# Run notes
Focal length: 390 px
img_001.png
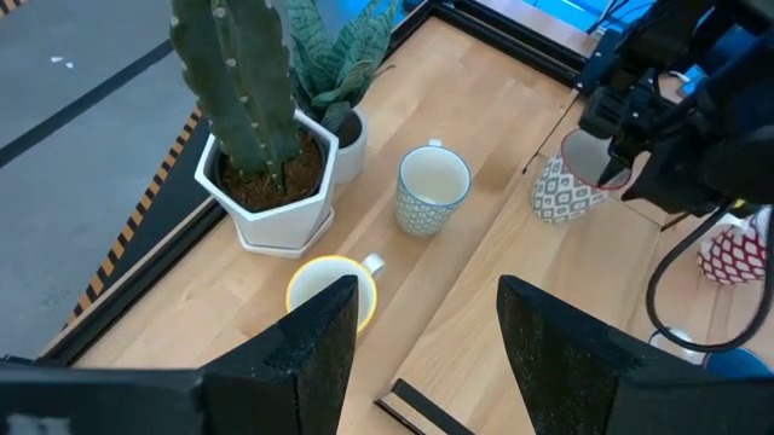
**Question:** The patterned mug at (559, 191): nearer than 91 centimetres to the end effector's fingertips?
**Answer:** Yes

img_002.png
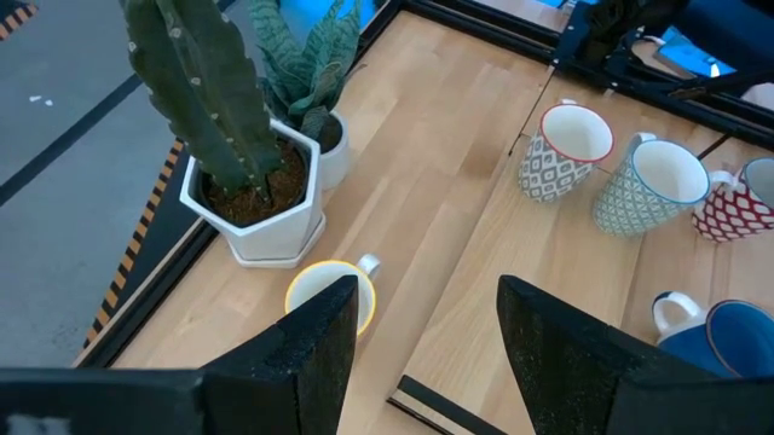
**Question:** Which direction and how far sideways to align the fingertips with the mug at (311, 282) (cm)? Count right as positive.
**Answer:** -9.1

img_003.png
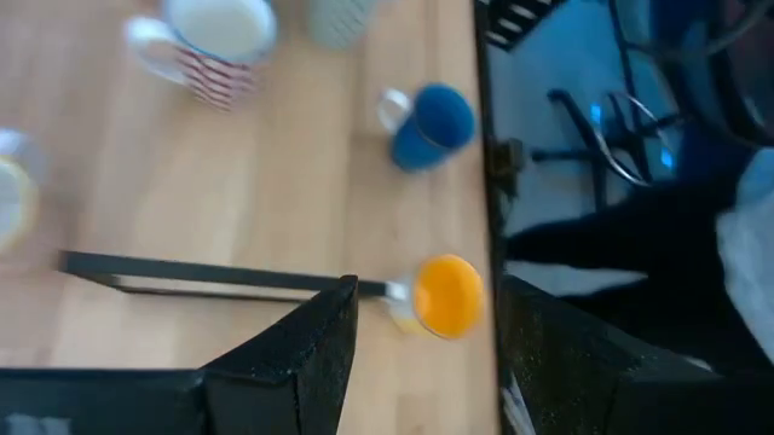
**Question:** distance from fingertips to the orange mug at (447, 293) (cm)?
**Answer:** 30.3

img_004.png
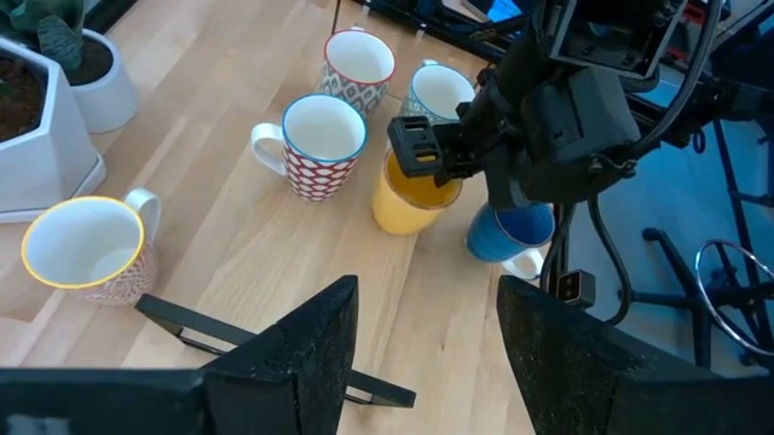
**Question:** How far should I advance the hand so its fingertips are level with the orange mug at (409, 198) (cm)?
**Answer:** 32.3

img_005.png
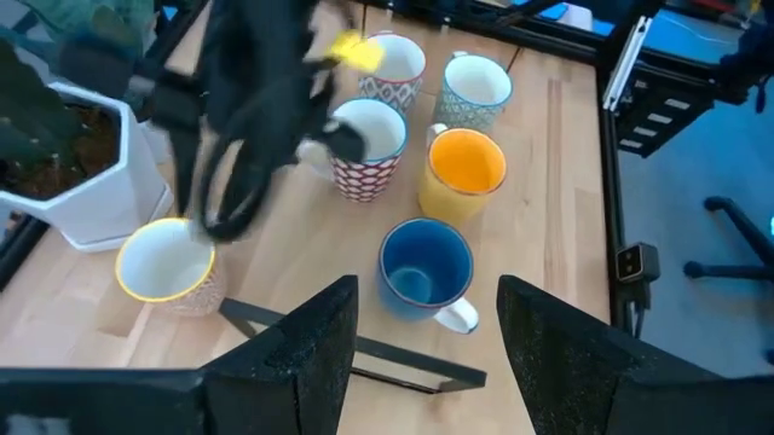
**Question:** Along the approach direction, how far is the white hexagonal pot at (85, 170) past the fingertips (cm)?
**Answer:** 27.0

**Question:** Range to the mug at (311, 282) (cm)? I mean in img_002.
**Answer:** 39.6

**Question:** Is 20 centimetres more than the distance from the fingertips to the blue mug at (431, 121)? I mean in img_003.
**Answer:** No

